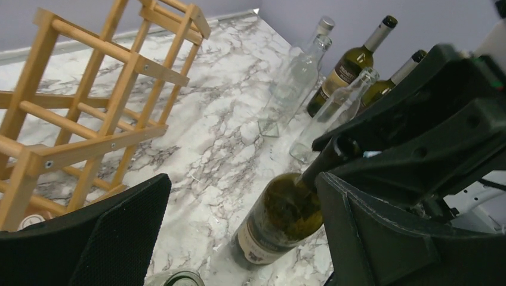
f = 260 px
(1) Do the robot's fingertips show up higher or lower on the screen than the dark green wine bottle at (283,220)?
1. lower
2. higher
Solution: 2
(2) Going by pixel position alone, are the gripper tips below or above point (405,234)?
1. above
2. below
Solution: 1
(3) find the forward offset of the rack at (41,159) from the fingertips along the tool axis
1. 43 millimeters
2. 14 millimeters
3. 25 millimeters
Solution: 1
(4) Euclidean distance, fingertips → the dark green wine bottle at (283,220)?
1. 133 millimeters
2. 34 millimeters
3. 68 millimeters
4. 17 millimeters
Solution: 1
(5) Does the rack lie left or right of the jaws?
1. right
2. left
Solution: 2
